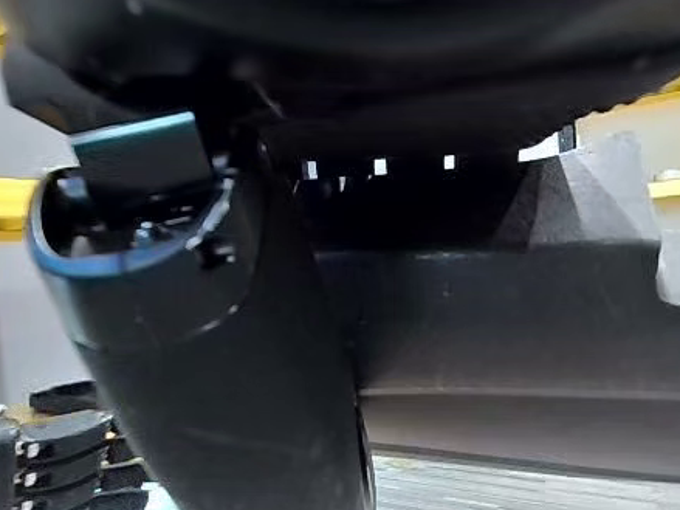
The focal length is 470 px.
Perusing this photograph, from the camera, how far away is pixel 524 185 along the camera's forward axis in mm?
92

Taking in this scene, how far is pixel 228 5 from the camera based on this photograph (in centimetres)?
5.4

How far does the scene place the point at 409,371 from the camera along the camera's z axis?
8.8 centimetres

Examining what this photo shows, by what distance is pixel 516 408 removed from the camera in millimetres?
87

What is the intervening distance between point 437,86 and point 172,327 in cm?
5.1

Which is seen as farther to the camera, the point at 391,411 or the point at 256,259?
the point at 391,411

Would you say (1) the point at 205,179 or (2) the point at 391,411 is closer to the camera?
(1) the point at 205,179

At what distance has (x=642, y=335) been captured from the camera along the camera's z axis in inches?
3.14

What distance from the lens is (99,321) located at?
68mm

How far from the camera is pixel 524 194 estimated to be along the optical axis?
90 mm

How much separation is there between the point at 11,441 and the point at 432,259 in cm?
26.9

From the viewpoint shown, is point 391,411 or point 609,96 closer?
point 609,96

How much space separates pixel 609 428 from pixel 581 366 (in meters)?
0.017

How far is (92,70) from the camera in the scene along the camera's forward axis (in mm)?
64

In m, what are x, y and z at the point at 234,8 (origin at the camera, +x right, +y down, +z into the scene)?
(-0.012, -0.028, 0.054)

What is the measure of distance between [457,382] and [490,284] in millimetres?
20

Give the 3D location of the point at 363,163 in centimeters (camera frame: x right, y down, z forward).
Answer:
(0.6, -2.0, 10.5)

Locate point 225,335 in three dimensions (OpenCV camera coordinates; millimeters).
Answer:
(-17, 12, 72)

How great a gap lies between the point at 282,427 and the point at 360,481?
26 mm

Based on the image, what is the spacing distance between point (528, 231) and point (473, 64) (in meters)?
0.035

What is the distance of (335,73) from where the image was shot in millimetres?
62
